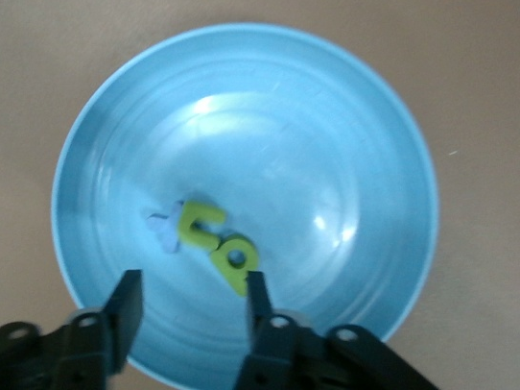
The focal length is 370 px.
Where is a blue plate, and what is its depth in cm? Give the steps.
Pixel: (258, 121)
Edges: (57, 257), (424, 142)
Apparent size = sqrt((424 - 57)^2 + (257 - 142)^2) = 385 px
Physical size ≈ 19.8 cm
Depth = focal length * physical size / apparent size = 370 * 19.8 / 385 = 19.0 cm
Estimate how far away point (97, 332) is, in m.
0.11
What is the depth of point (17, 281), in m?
0.23
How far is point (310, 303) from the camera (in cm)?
21.4
